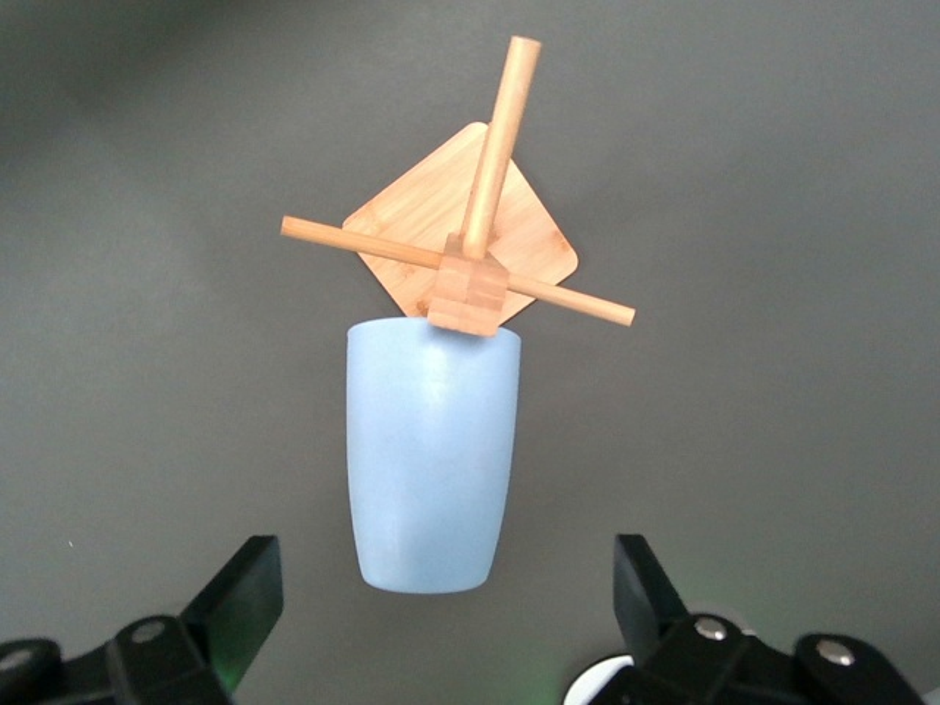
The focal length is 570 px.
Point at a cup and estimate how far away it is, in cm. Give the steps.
Pixel: (432, 392)
Edge pixels: (347, 452), (510, 458)
Apparent size = √((510 - 347)² + (458 - 452)²) = 163 px
Physical size ≈ 6.9 cm
Depth = focal length · physical size / apparent size = 570 · 6.9 / 163 = 24.1 cm
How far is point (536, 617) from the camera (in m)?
0.62
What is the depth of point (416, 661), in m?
0.63
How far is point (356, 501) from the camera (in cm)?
23.8
